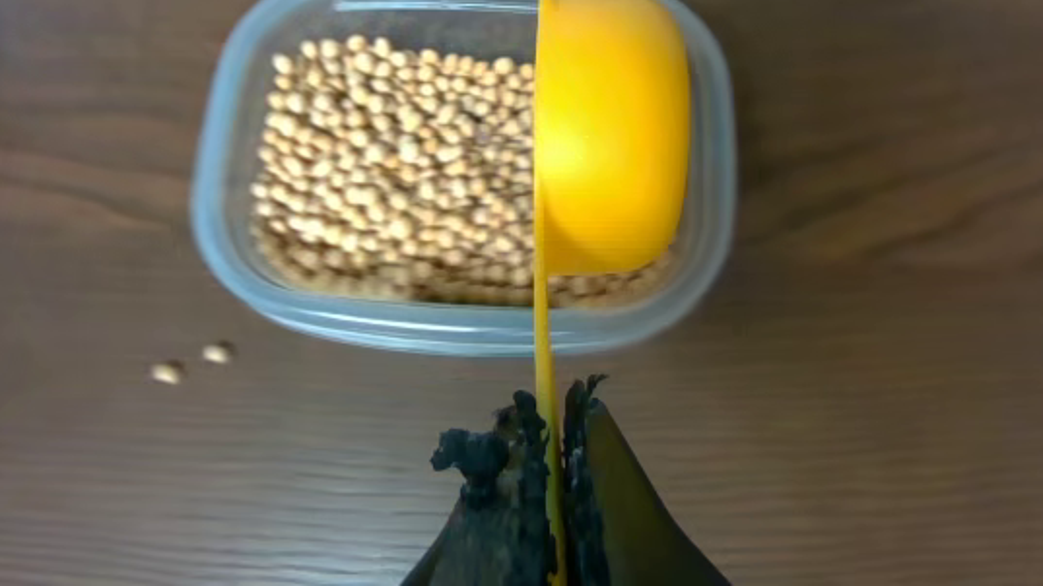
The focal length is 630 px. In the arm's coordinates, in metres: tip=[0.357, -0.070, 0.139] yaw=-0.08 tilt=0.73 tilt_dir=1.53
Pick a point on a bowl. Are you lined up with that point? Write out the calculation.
Bowl: at (455, 10)
Spot straight below the gripper: (551, 442)
Error right in the image ≈ -0.031 m
Error up in the image ≈ 0.137 m
Image right, in the arm's axes = (cos(yaw), sin(yaw)) = (cos(-0.08), sin(-0.08)) = (0.997, -0.080)
Image up, in the arm's axes = (-sin(yaw), cos(yaw)) = (0.080, 0.997)
Move = error right · image right + error up · image up = -0.031 · (0.997, -0.080) + 0.137 · (0.080, 0.997) = (-0.020, 0.139) m
New position = tip + move = (0.357, -0.070) + (-0.020, 0.139) = (0.337, 0.069) m
Length of the move = √((-0.020)² + 0.139²) = 0.140 m
Lined up (within 0.02 m)? 0.140 ≥ 0.02, so no
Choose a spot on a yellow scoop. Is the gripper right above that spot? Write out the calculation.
Yellow scoop: at (610, 51)
Spot straight below the gripper: (551, 442)
Error right in the image ≈ 0.013 m
Error up in the image ≈ 0.068 m
Image right, in the arm's axes = (cos(yaw), sin(yaw)) = (cos(-0.08), sin(-0.08)) = (0.997, -0.080)
Image up, in the arm's axes = (-sin(yaw), cos(yaw)) = (0.080, 0.997)
Move = error right · image right + error up · image up = 0.013 · (0.997, -0.080) + 0.068 · (0.080, 0.997) = (0.018, 0.067) m
New position = tip + move = (0.357, -0.070) + (0.018, 0.067) = (0.375, -0.003) m
Length of the move = √(0.018² + 0.067²) = 0.069 m
Lined up (within 0.02 m)? 0.069 ≥ 0.02, so no
